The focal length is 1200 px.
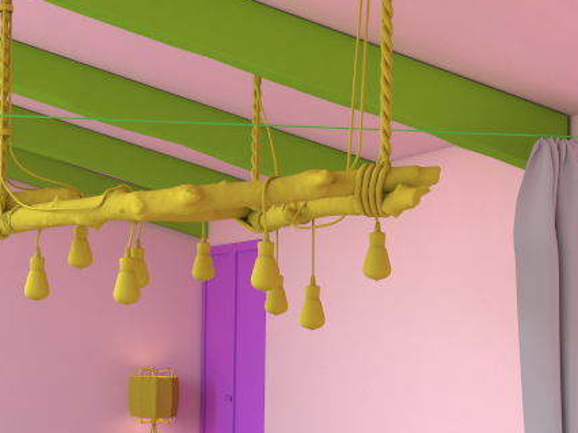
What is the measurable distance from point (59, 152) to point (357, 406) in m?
2.88

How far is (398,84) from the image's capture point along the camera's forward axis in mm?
5504

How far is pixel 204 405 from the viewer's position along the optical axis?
10.9 metres

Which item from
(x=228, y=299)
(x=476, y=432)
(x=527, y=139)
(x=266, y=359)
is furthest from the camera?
(x=228, y=299)

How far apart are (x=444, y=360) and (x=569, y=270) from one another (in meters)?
1.52

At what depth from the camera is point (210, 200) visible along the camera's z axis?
167 inches

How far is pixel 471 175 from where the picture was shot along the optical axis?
6.64 metres

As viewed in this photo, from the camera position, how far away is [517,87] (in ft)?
18.4

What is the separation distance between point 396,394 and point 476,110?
2.30 meters

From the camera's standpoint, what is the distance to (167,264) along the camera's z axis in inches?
431

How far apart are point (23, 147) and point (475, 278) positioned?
3.73m

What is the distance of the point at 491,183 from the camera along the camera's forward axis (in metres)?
6.45

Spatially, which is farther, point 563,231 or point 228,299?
point 228,299

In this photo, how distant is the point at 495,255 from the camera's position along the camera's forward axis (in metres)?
6.37

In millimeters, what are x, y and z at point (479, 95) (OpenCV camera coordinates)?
(851, -541, 5649)

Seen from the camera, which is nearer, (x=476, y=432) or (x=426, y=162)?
(x=476, y=432)

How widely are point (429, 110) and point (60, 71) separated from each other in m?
2.44

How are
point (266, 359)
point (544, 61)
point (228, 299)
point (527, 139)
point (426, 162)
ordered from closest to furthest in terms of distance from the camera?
point (544, 61)
point (527, 139)
point (426, 162)
point (266, 359)
point (228, 299)

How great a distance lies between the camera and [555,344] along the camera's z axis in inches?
213

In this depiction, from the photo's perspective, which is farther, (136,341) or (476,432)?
(136,341)

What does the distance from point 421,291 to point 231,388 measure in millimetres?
3457

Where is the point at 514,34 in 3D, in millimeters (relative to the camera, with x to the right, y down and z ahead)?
(882, -714, 4974)

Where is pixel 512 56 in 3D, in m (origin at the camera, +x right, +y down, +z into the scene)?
(0.92, -0.66, 5.22)
